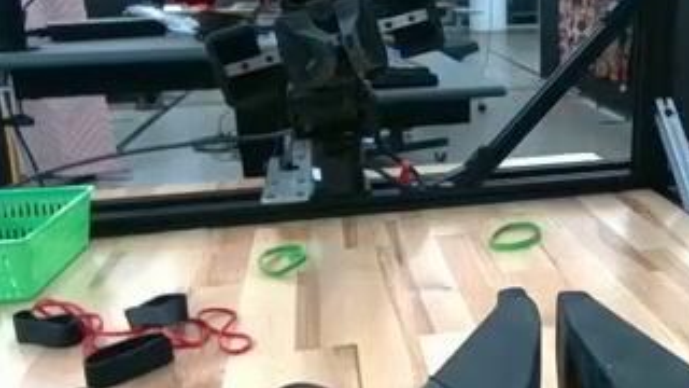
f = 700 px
how far away is the point at (173, 345) from the camera in this shot
Measure in cm.
The point at (173, 345) sits about 52.2 cm away.
Figure out whether the point at (143, 82) or the point at (552, 341) is nearer the camera.
the point at (552, 341)
Estimate the camera's range to the point at (1, 89). Measure in cm.
Somewhere near 114.5 cm.
Depth estimate for the point at (248, 253), please. Measure in cm.
68.7 cm or so.
What distance is the point at (153, 270) from the camera at (cm)?
Roughly 66.6 cm from the viewpoint.
Please report the distance between the lens and the point at (550, 33). Measure in cm.
It's about 452.9 cm away.
I'm wondering how far the point at (552, 341) is from the point at (143, 82). Measure in cm.
Close to 84.4 cm.
